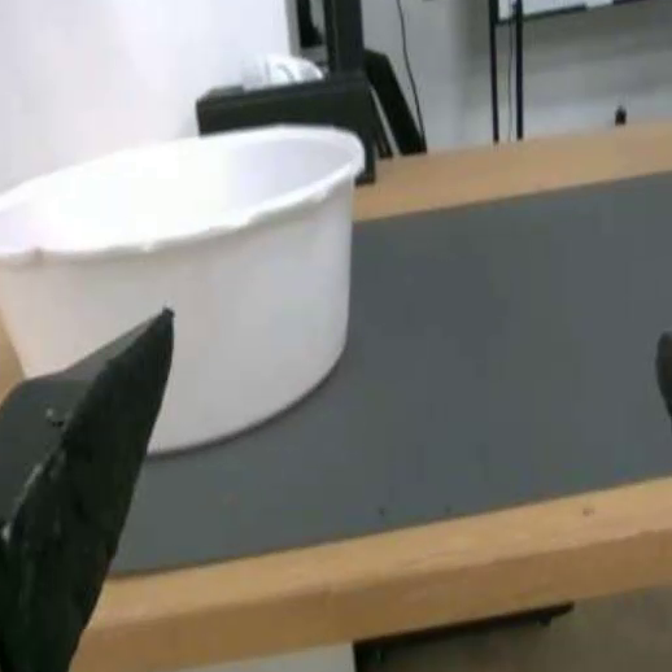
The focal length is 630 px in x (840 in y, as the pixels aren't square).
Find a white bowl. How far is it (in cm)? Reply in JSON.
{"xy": [223, 230], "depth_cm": 27.5}
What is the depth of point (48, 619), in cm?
8.3
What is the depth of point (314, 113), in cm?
72.6
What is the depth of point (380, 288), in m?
0.469
